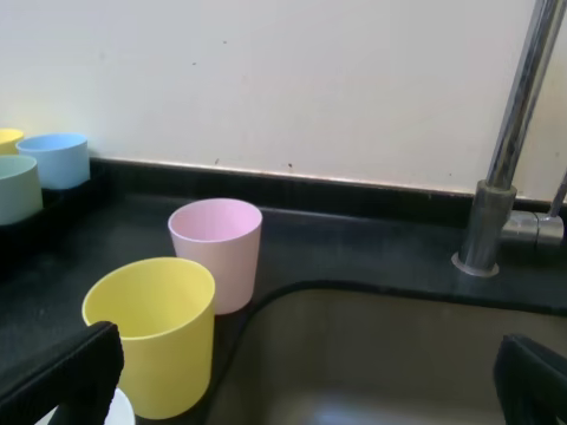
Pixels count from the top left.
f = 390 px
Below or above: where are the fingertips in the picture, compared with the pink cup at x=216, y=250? Below.
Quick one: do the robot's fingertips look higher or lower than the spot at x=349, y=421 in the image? Higher.
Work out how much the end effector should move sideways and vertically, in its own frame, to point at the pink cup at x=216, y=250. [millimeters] 75 millimeters left, 85 millimeters down.
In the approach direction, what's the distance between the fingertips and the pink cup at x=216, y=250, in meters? Roughly 0.173 meters.
